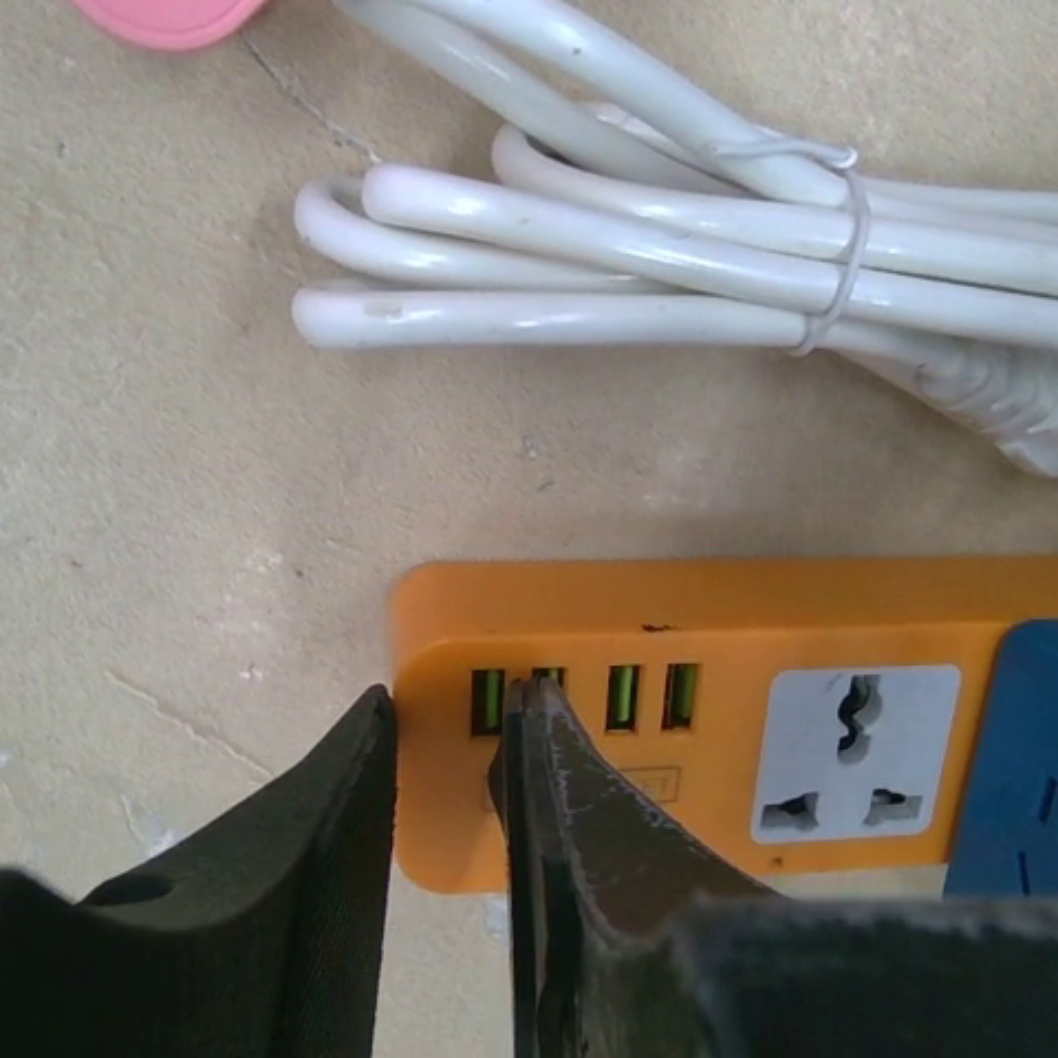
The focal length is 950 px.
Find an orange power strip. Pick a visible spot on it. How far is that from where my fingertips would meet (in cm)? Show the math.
Where the fingertips would meet: at (466, 693), depth ≈ 14.8 cm
Orange power strip: at (772, 677), depth ≈ 15.2 cm
Forward = object depth − fingertip depth = 15.2 − 14.8 = 0.4 cm
Right of the fingertips ≈ 4.9 cm
Down from the fingertips ≈ -0.2 cm
Straight-line distance = √(forward² + right² + down²) = √(0.4² + 4.9² + (-0.2)²) = 4.9 cm
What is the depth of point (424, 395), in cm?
16.3
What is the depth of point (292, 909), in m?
0.07
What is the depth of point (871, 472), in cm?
17.8
